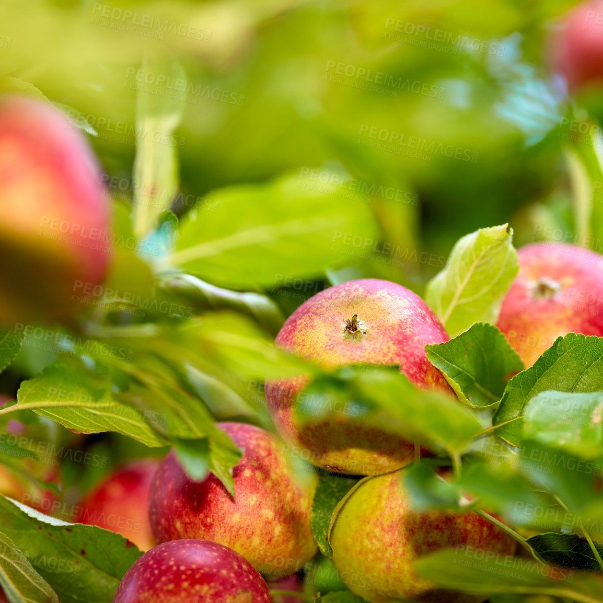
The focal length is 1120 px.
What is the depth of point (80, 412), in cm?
44.7
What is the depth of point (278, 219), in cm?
44.3
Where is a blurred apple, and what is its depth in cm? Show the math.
Pixel: (37, 215)
Edge pixels: (35, 101), (40, 318)
Span in pixels = √((40 − 35)² + (318 − 101)²) = 217 px
True span ≈ 6.9 cm
Distance from the camera = focal length × true span / span in pixels = 1120 × 6.9 / 217 = 35.6 cm
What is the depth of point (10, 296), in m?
0.360
